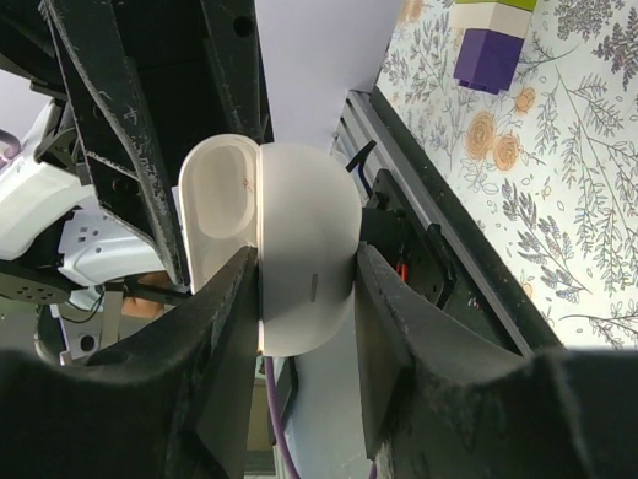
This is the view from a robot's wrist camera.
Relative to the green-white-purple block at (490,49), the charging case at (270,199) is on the left in the image.
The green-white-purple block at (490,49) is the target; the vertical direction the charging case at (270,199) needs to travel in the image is up.
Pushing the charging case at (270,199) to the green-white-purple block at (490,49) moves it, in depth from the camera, farther
